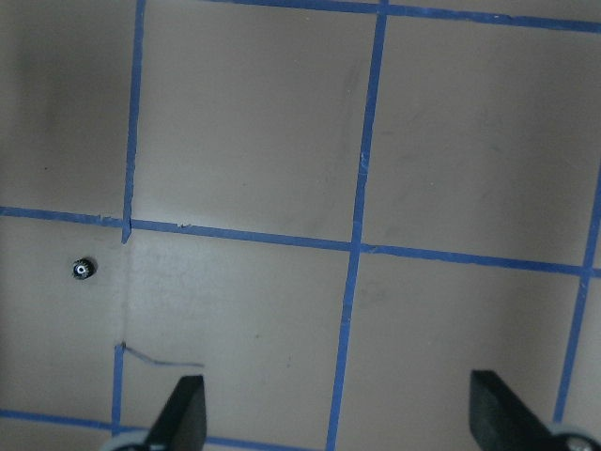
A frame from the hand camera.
From this vantage point, how far off is the small black bearing gear at pixel (84, 270) (centimetres)? Answer: 47.2 centimetres
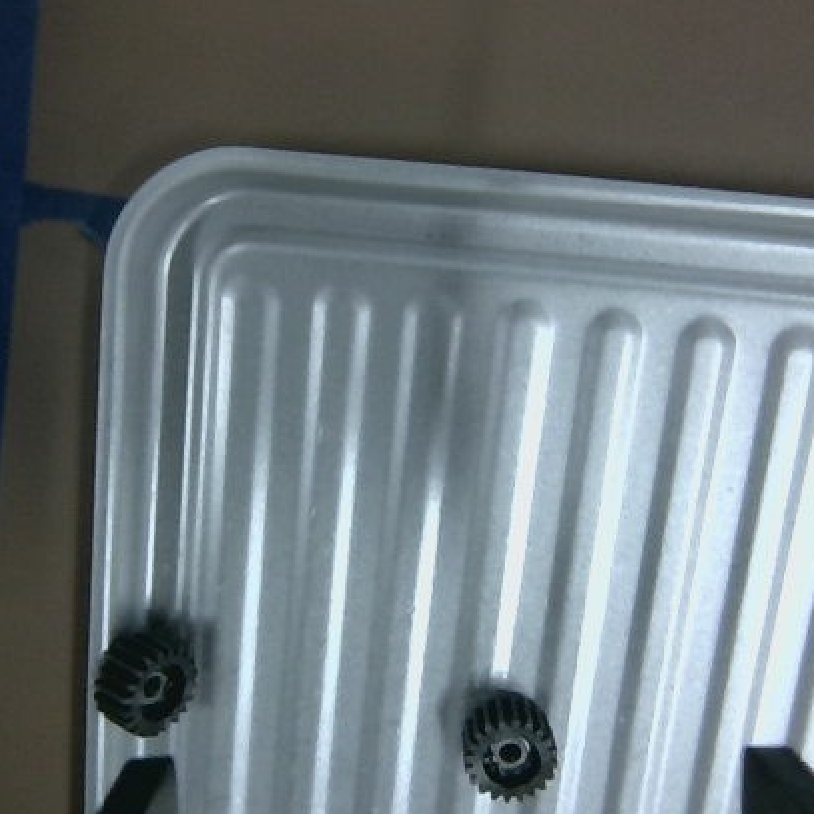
From this vantage point, how far off is the small black bearing gear at pixel (507, 739) (centimetres)? Answer: 21.7 centimetres
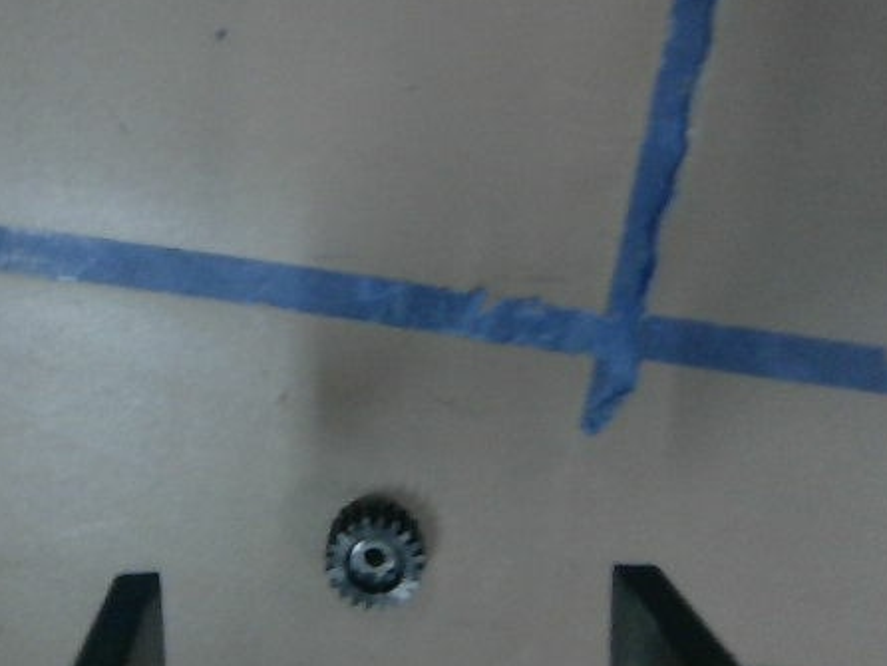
From this vantage point, how far off is the small black bearing gear at pixel (374, 537) (centimetres)? Answer: 20.0 centimetres
